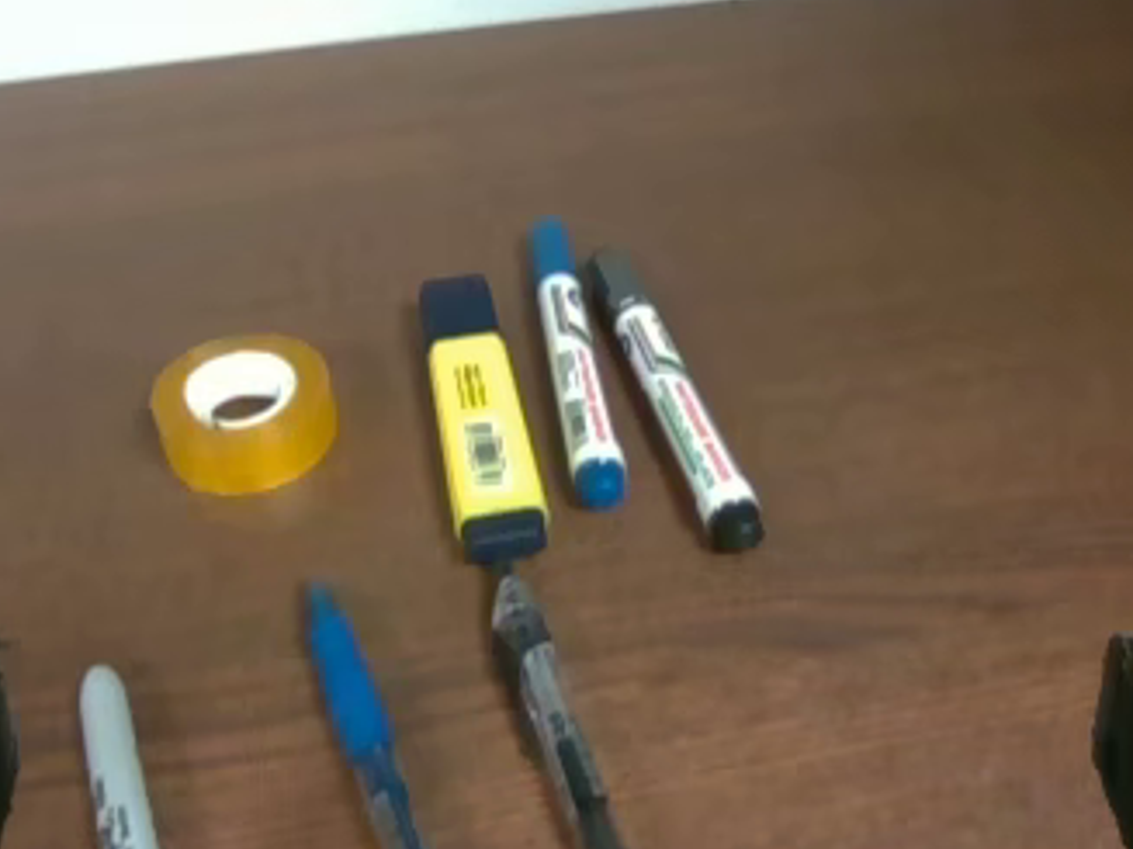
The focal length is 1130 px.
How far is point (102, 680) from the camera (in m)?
0.27
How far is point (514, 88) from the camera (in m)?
0.55
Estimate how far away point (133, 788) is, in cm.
25.0
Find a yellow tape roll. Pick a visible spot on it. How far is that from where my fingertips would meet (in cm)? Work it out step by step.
Where the fingertips would meet: at (563, 693), depth ≈ 9.5 cm
Yellow tape roll: at (240, 393), depth ≈ 35.2 cm
Ahead = object depth - fingertip depth = 35.2 - 9.5 = 25.7 cm
Right of the fingertips ≈ -10.2 cm
Down from the fingertips ≈ 0.1 cm
Total distance = √(ahead² + right² + down²) = √(25.7² + (-10.2)² + 0.1²) = 27.7 cm
